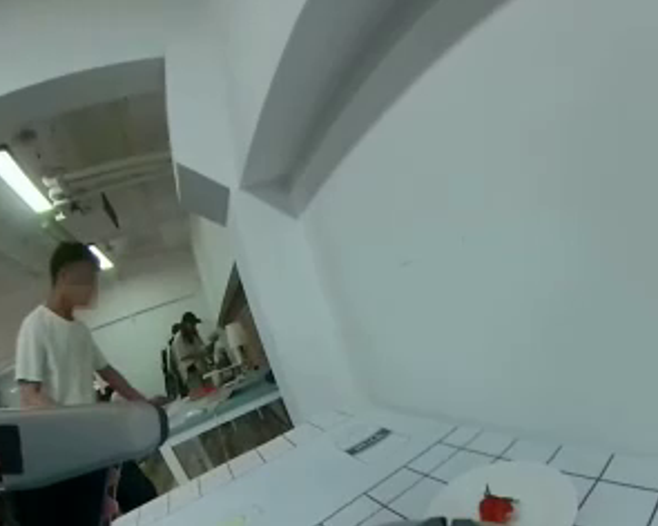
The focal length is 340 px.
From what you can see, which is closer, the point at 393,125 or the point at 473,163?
the point at 473,163

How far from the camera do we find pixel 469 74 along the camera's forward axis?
17.43 inches

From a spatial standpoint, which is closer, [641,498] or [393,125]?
[641,498]

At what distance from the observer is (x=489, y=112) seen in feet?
1.388

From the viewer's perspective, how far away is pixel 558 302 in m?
0.362

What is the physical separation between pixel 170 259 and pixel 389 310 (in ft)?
16.812

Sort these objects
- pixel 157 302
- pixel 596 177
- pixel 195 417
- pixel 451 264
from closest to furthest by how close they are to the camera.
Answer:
pixel 596 177 < pixel 451 264 < pixel 195 417 < pixel 157 302

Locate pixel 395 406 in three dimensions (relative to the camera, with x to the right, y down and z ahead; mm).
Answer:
(169, 392, 862)

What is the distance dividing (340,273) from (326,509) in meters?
0.681

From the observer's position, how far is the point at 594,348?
316mm

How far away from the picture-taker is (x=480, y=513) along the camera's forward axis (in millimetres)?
223

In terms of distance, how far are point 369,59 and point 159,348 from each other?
207.53 inches

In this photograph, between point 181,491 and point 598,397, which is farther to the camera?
point 181,491

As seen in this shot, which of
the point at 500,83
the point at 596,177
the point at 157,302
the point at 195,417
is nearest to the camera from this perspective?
the point at 596,177

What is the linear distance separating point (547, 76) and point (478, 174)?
165 mm

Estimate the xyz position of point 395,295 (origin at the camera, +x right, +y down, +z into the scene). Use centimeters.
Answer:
(14.3, 6.8, 73.3)

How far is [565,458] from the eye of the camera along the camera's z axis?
0.870 feet

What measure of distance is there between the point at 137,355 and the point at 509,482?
564.3cm

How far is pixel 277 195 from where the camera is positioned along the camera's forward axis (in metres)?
1.215

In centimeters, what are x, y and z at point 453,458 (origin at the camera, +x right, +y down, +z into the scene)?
(15.1, 25.4, 36.9)

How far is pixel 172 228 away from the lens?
17.151 feet

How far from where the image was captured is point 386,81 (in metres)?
0.618

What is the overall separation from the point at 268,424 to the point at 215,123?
3296 millimetres
